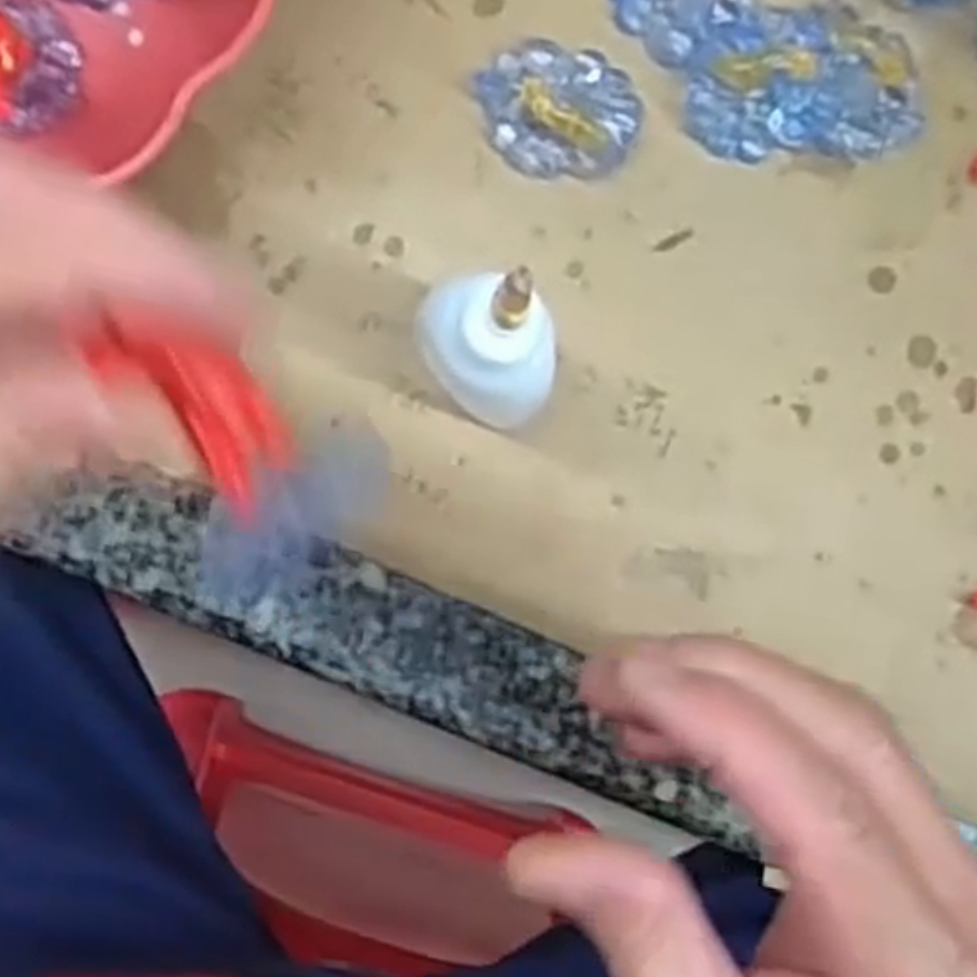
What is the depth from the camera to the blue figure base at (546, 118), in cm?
30.9
